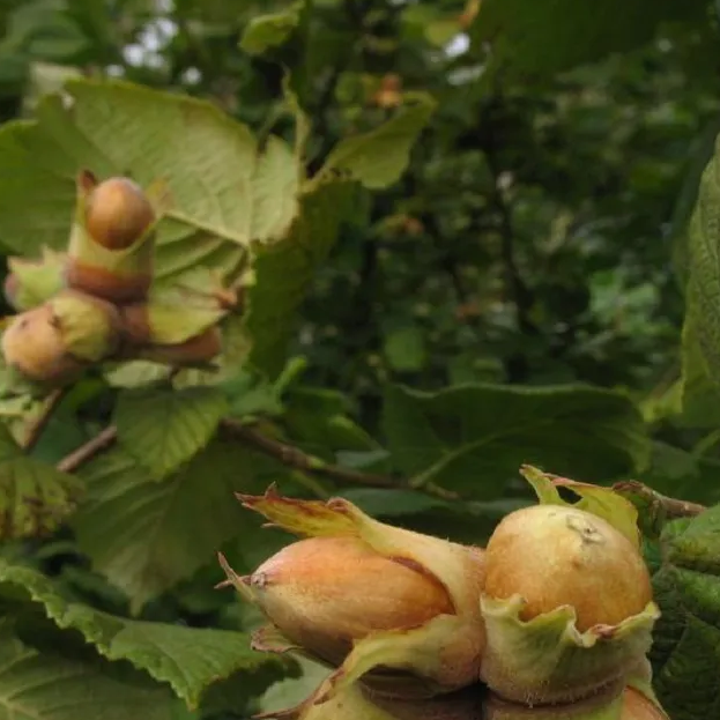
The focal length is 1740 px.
Would the nut in husk at (366,599) go between two walls 3 cm apart?
Yes
The nut in husk at (366,599), length end to end?
3.0 cm or so.
I'm wondering how far the hazel leaf at (95,626) is from the hazelnut cluster at (482,667).
I'd say 7.7 cm.
